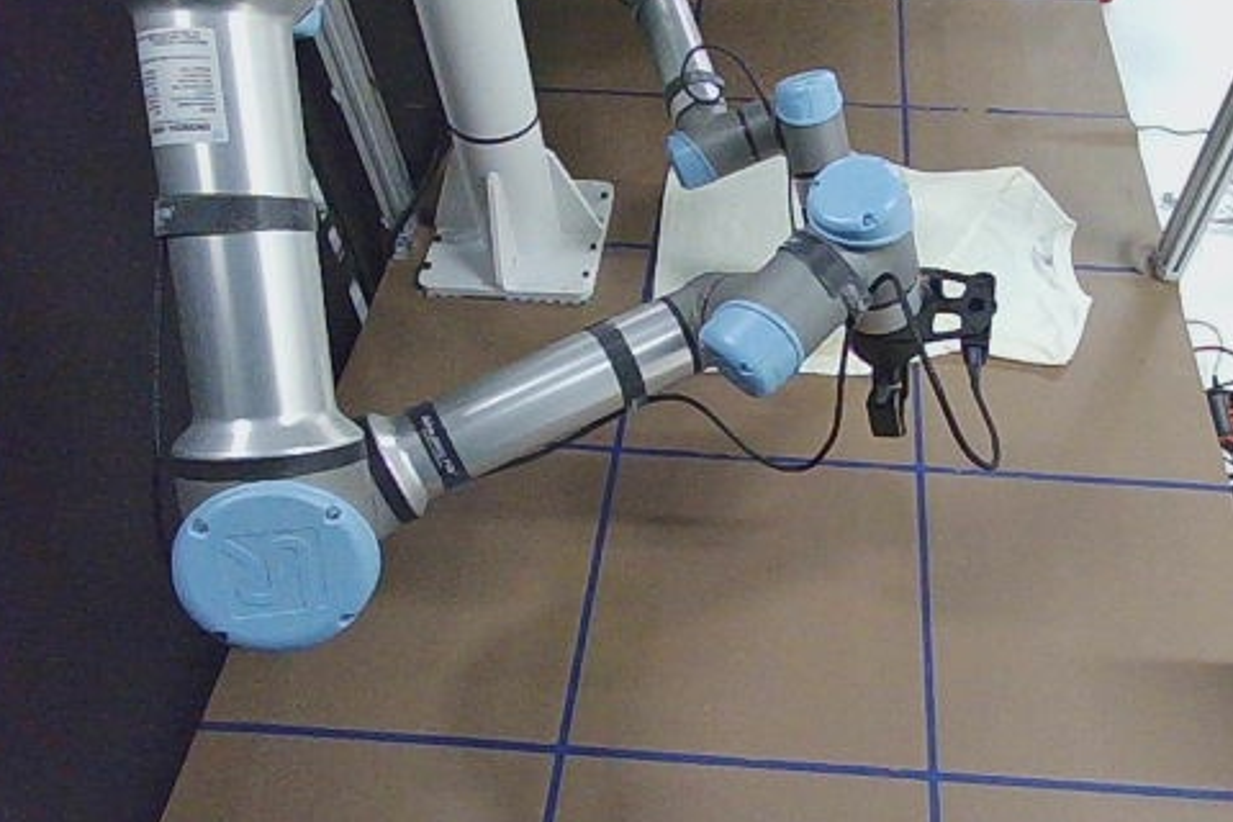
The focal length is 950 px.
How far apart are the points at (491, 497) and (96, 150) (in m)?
0.54
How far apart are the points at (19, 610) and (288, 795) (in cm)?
31.4
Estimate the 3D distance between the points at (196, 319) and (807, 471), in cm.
77.8
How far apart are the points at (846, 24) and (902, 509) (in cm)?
114.2
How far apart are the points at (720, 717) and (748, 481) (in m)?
0.32
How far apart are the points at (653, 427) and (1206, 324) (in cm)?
91.3
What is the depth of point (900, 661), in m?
1.08
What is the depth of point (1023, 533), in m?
1.18
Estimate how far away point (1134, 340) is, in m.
1.36
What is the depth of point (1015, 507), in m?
1.20
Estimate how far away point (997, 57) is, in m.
1.78
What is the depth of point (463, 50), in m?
1.17
